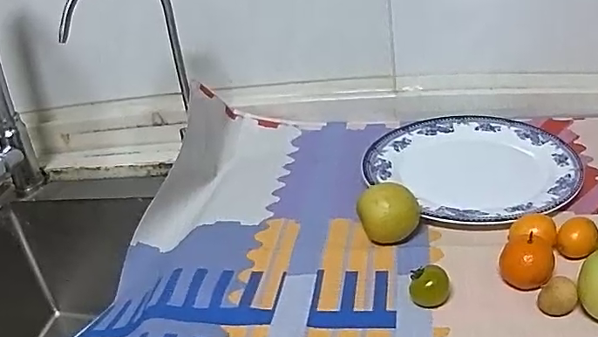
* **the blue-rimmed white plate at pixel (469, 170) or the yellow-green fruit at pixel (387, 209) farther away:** The blue-rimmed white plate.
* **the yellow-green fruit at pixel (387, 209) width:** 4.8 cm.
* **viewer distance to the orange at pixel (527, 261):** 35.6 cm.
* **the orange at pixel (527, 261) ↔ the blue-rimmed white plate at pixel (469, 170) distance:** 18.2 cm.
